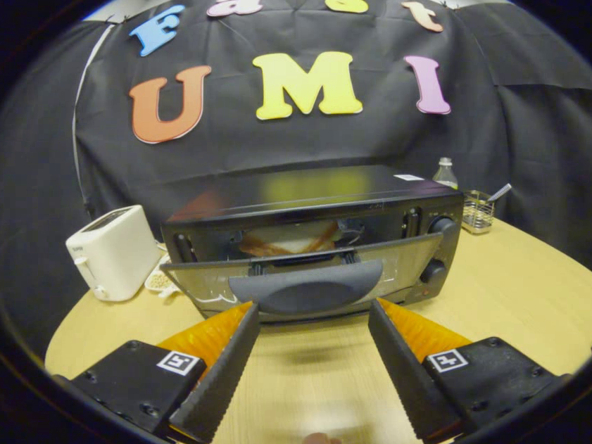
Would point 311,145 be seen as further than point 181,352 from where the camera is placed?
Yes

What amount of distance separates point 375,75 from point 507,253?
754 mm

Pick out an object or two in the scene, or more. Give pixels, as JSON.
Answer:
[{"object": "clear bottle", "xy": [445, 172]}, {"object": "white pop-up toaster", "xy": [112, 252]}, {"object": "pale wooden table", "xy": [513, 291]}, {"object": "small wire basket", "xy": [478, 211]}, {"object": "black toaster oven", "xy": [315, 239]}]

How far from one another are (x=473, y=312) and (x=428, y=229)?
0.18 m

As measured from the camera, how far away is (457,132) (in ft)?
2.19

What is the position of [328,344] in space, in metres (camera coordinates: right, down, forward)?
(0.036, 0.168, 0.238)

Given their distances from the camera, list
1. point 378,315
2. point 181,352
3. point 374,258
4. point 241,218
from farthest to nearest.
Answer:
point 241,218
point 374,258
point 378,315
point 181,352

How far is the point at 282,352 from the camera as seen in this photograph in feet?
0.76

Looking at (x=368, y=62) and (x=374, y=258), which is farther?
(x=368, y=62)

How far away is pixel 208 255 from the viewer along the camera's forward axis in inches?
8.58

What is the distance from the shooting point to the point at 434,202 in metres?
0.20

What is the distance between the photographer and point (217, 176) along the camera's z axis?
0.66 m

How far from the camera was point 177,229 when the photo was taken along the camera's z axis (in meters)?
0.20

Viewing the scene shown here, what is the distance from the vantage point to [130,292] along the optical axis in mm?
332

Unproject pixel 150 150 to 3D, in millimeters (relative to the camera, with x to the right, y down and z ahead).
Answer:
(-481, -266, 608)

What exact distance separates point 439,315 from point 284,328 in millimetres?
212

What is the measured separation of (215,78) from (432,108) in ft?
2.53

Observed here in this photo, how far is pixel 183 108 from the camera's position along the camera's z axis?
1.950ft
